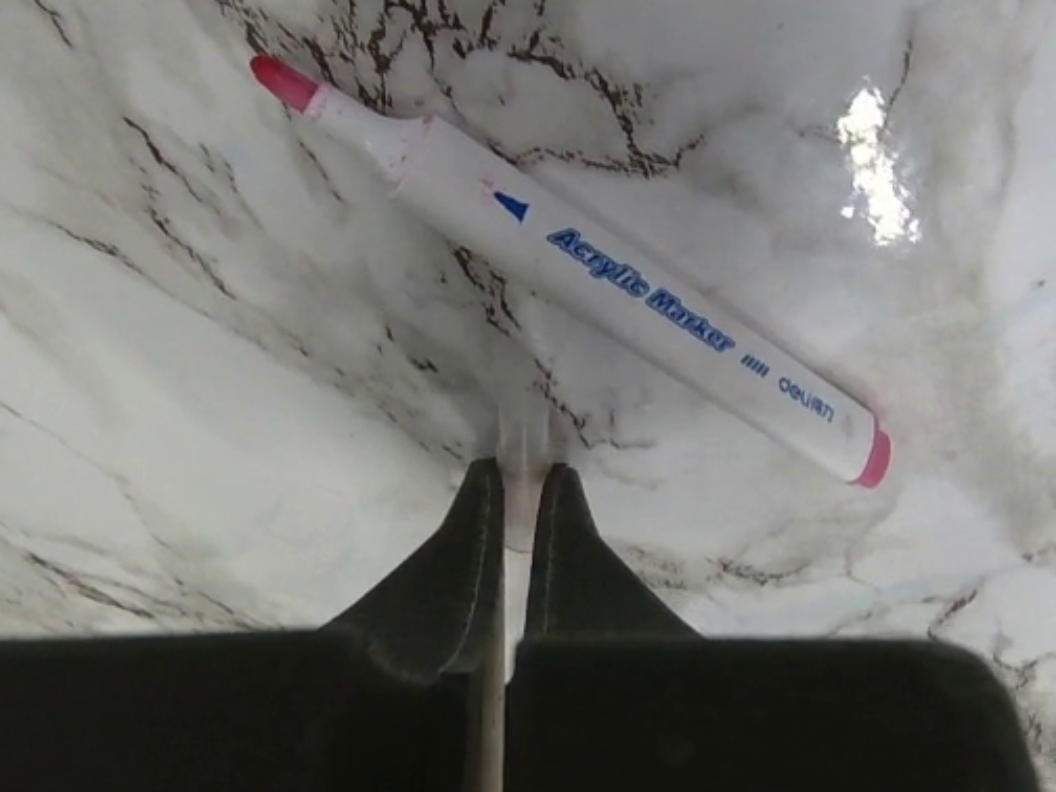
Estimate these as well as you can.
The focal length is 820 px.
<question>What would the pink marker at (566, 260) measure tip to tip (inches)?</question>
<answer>Approximately 4.4 inches.</answer>
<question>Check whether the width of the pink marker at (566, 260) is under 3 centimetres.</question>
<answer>Yes</answer>
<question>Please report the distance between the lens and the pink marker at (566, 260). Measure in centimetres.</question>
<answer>About 10.9 centimetres from the camera.</answer>
